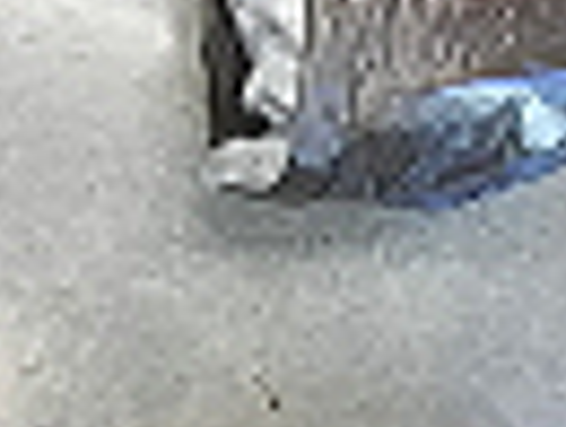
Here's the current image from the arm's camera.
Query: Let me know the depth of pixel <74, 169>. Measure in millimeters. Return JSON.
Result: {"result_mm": 644}
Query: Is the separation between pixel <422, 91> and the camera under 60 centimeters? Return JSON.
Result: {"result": true}
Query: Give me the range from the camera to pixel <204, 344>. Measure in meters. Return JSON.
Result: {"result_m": 0.672}
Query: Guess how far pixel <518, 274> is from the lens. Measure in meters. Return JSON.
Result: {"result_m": 0.764}
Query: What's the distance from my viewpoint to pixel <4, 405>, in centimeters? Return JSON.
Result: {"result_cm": 63.1}
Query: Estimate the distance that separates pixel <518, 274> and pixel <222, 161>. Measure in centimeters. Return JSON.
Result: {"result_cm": 33.7}
